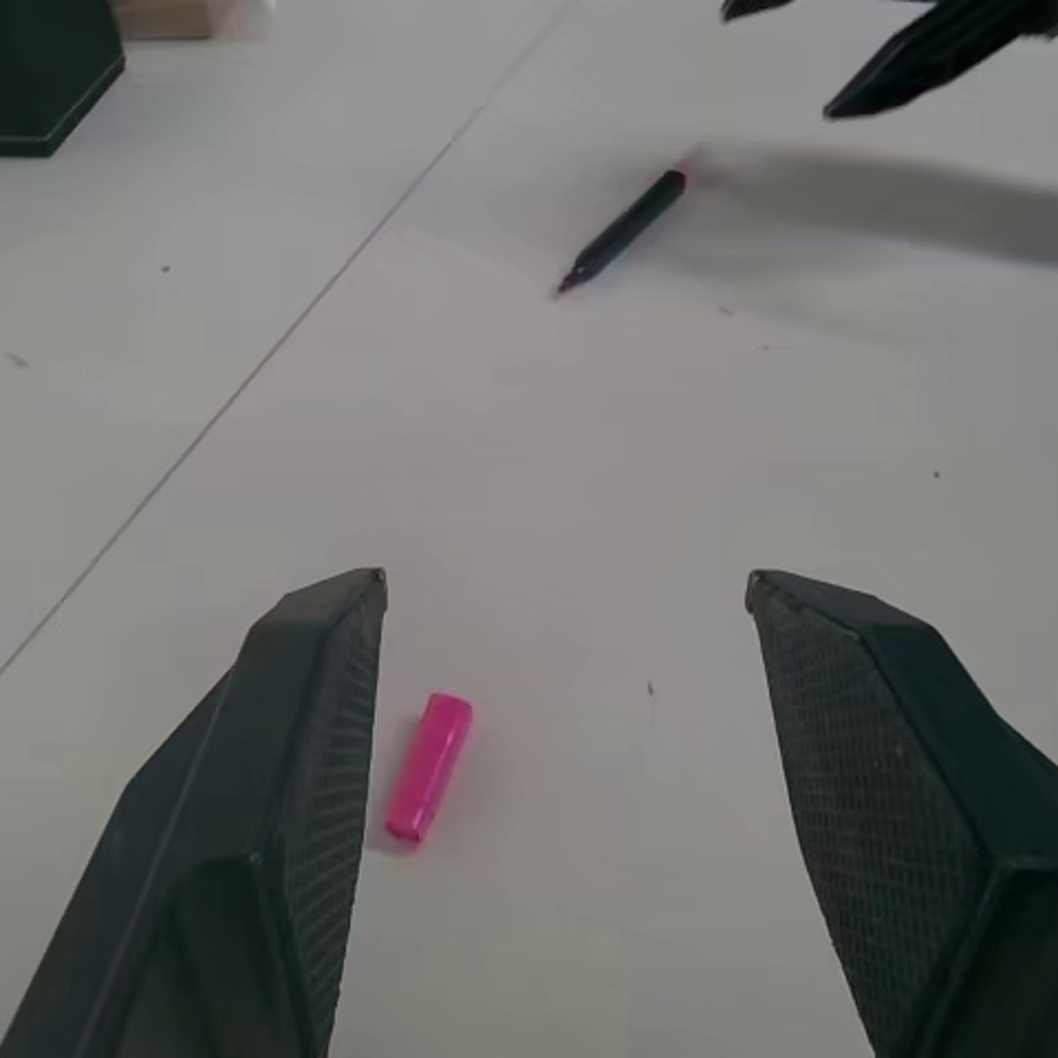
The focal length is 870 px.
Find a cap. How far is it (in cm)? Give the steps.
Position in the image: (426, 768)
Edges: (397, 839), (456, 696)
Apparent span = sqrt((456 - 397)**2 + (839 - 696)**2) = 155 px
Real span ~ 3.4 cm
Depth = focal length * real span / apparent span = 870 * 3.4 / 155 = 19.1 cm
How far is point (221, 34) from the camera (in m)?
0.51
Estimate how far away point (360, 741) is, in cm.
8.4
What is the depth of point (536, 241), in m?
0.35
